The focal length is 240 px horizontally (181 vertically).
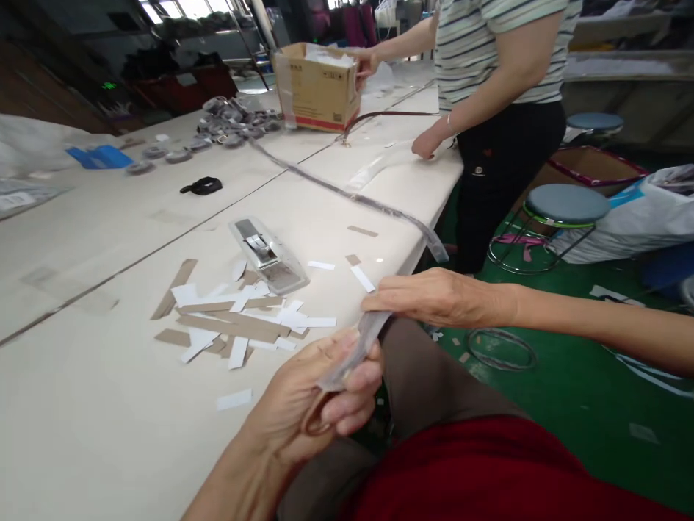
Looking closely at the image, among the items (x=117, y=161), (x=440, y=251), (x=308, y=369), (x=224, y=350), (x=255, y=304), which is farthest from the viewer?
(x=117, y=161)

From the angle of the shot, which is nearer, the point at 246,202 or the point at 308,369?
the point at 308,369

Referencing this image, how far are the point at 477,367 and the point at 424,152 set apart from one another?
3.602 feet

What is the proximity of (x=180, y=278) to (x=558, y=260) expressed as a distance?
5.322 ft

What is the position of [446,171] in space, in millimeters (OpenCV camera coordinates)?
(291, -346, 650)

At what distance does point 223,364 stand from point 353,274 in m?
0.280

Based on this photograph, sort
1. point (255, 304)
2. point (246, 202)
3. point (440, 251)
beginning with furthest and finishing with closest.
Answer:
point (246, 202) > point (440, 251) > point (255, 304)

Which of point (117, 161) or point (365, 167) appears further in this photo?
point (117, 161)

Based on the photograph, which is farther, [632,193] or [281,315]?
[632,193]

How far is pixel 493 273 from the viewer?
1.159m

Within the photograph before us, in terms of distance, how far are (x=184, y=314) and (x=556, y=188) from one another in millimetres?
1401

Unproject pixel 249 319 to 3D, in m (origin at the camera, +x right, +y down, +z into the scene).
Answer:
(-0.169, 0.139, 0.445)

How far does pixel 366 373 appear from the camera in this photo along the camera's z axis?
0.164m

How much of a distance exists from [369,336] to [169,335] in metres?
0.436

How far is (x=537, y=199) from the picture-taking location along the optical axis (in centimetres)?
85.6

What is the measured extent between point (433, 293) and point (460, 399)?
342 mm

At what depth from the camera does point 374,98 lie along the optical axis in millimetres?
1228

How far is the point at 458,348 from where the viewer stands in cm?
99.2

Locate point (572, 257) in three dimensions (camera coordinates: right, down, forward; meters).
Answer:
(1.207, -0.019, 1.122)

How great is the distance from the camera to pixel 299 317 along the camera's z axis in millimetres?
428

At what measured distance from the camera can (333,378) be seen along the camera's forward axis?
0.537 feet

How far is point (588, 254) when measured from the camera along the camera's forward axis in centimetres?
105.8

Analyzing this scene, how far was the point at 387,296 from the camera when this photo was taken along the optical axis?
19.2cm
